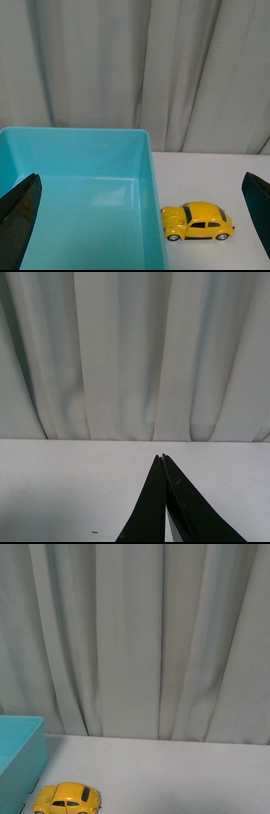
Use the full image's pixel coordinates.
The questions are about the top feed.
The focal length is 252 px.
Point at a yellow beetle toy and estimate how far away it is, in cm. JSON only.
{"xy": [197, 221], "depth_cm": 33.6}
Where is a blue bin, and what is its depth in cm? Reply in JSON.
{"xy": [150, 176], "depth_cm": 32.3}
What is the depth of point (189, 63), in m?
0.421
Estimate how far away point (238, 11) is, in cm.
35.8
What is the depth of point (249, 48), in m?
0.390
